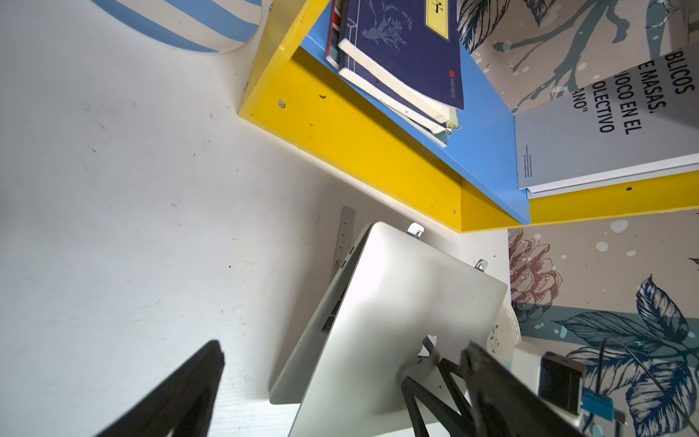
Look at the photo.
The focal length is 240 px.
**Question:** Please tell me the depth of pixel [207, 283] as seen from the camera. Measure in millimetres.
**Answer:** 246mm.

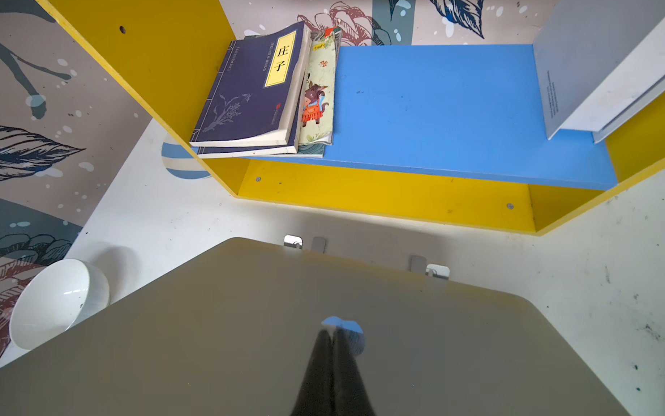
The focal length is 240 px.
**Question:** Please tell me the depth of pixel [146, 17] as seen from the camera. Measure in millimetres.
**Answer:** 251mm.

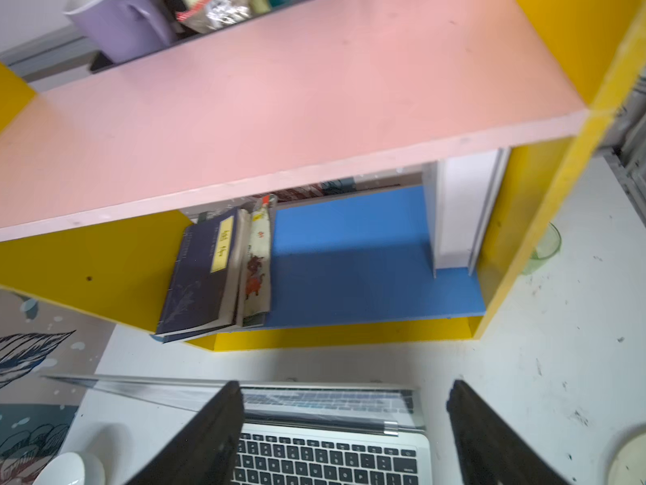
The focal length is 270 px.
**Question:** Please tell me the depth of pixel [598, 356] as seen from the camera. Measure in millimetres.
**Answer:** 363mm.

